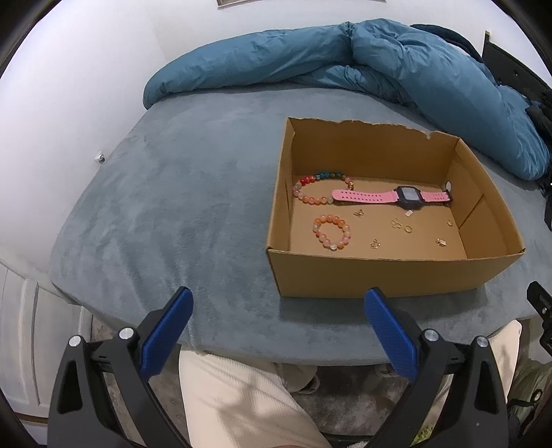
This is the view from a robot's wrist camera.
As for pixel x=385, y=320 and the box @ x=378, y=272, the farther away is the box @ x=378, y=272.
Along the camera's viewing axis, pixel x=133, y=248 is two hundred ninety-three millimetres out.
Pixel x=332, y=118 is at a depth of four hundred fifty-two millimetres.
Measured from the camera, pixel x=259, y=175 is three hundred sixty-one millimetres away.
The front-to-back separation from pixel x=255, y=337 back to pixel x=391, y=390 is two hundred eighty-nine millimetres.
In this image, the depth of pixel x=350, y=110 is roughly four hundred seventy-five millimetres.
Measured point to point, the box @ x=378, y=272 and pixel x=255, y=337 are one hundred fifty-seven millimetres apart.
